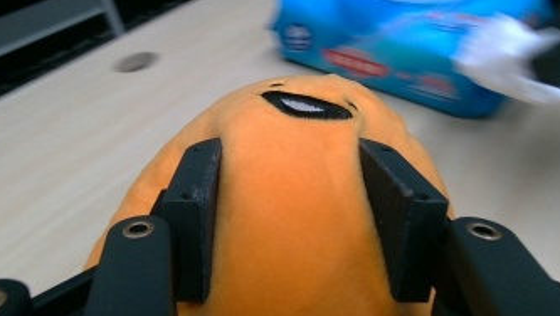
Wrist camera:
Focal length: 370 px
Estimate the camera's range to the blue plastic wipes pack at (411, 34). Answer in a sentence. The blue plastic wipes pack at (411, 34) appears at a camera distance of 267 millimeters.
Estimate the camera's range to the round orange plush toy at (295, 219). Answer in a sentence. The round orange plush toy at (295, 219) appears at a camera distance of 84 millimeters.
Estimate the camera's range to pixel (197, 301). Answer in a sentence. Pixel (197, 301) appears at a camera distance of 75 millimeters.
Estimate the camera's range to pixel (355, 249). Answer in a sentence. Pixel (355, 249) appears at a camera distance of 84 millimeters.
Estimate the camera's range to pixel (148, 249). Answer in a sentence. Pixel (148, 249) appears at a camera distance of 62 millimeters.
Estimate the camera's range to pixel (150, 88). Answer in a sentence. Pixel (150, 88) appears at a camera distance of 362 millimeters.
